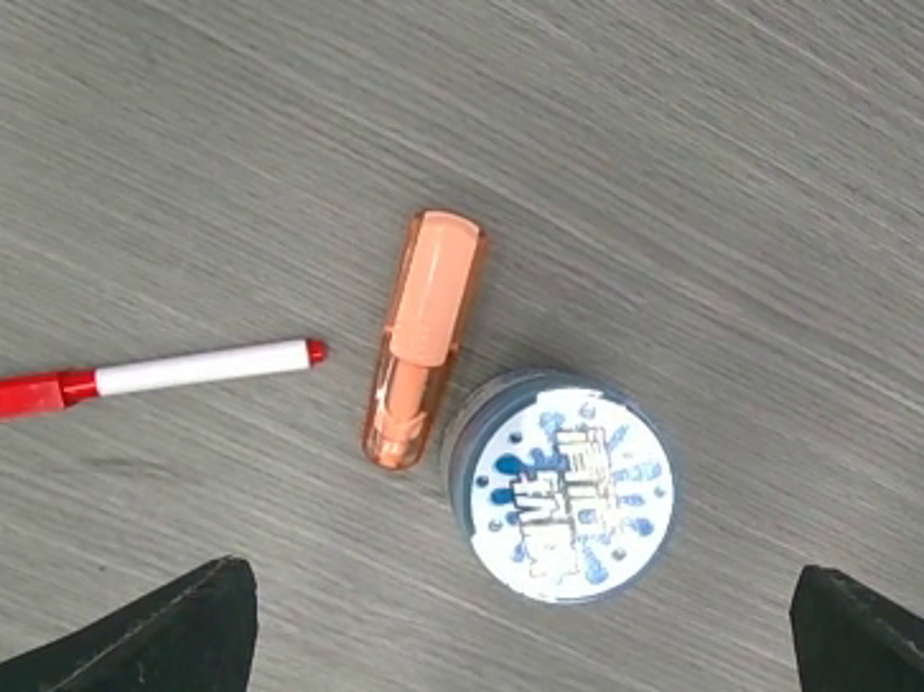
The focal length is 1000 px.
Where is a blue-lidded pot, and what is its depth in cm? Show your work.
Pixel: (561, 477)
Edges: (466, 538), (652, 427)
Apparent size = sqrt((652 - 466)**2 + (538 - 427)**2) = 217 px
Actual size ~ 6.1 cm
Distance = focal length * actual size / apparent size = 1000 * 6.1 / 217 = 28.1 cm
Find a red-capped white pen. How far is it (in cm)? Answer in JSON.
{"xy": [16, 398], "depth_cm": 30.7}
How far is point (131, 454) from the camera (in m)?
0.33
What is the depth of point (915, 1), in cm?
34.4
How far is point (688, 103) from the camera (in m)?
0.34
